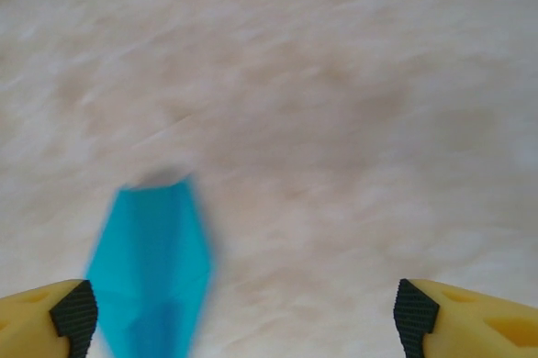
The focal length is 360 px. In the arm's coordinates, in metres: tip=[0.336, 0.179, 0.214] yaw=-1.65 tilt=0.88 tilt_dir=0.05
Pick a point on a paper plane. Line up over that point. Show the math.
Paper plane: at (153, 277)
Where the gripper would land: (284, 312)
Offset right in the picture ≈ -0.106 m
Offset up in the picture ≈ 0.027 m
Picture right, in the arm's axes = (cos(yaw), sin(yaw)) = (cos(-1.65), sin(-1.65)) = (-0.079, -0.997)
Picture up, in the arm's axes = (-sin(yaw), cos(yaw)) = (0.997, -0.079)
Move = offset right × picture right + offset up × picture up = -0.106 × (-0.079, -0.997) + 0.027 × (0.997, -0.079) = (0.035, 0.104) m
New position = tip + move = (0.336, 0.179) + (0.035, 0.104) = (0.371, 0.283) m
Distance to move = √(0.035² + 0.104²) = 0.110 m
Lined up already (within 0.02 m)? 0.110 ≥ 0.02, so no
